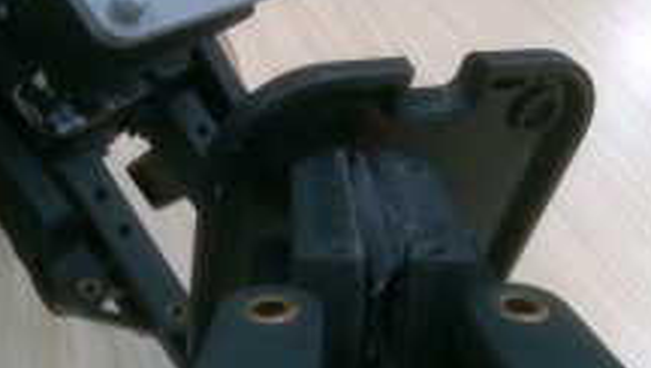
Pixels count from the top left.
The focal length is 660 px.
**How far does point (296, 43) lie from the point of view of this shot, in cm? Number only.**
38.3

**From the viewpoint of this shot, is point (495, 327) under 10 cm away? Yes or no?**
Yes.

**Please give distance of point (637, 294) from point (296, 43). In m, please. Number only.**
0.221

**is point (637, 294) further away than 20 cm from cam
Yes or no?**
Yes.

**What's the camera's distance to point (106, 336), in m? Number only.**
0.234

